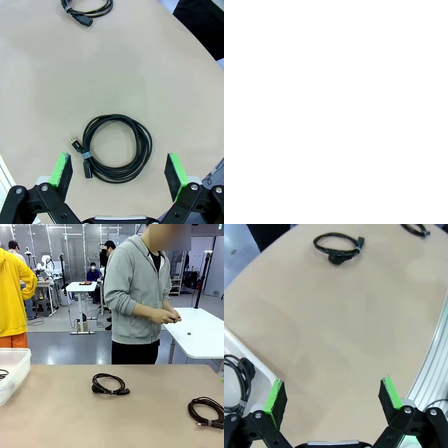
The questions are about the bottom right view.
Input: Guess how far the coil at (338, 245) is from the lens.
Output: roughly 51.1 centimeters
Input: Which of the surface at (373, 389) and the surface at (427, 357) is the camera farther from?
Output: the surface at (427, 357)
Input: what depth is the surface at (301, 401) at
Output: roughly 36.2 centimeters
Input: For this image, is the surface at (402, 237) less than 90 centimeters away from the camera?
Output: yes
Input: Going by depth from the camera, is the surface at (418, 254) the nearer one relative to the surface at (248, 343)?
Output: no
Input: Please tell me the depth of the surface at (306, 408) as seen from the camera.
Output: roughly 35.8 centimeters
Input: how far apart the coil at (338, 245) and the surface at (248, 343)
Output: roughly 41.2 centimeters
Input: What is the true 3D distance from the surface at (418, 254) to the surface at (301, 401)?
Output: roughly 63.7 centimeters
